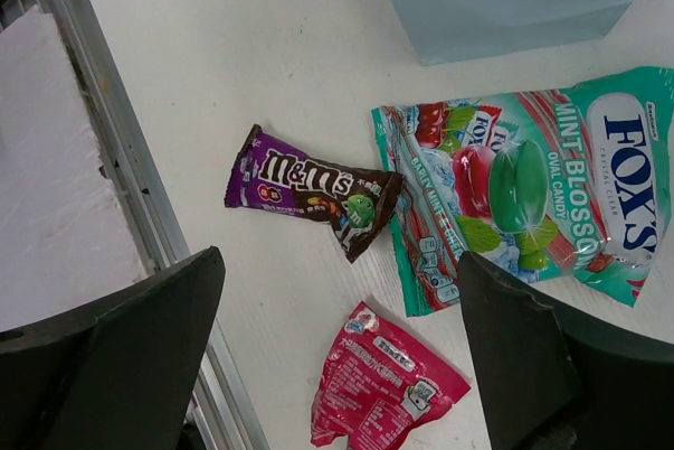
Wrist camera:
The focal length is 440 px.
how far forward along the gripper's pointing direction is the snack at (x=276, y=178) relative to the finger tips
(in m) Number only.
0.118
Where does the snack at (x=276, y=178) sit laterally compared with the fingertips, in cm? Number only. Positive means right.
-4.8
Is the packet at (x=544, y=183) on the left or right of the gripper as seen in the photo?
right
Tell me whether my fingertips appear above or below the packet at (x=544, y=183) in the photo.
below
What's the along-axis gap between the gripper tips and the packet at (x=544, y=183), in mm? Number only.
76
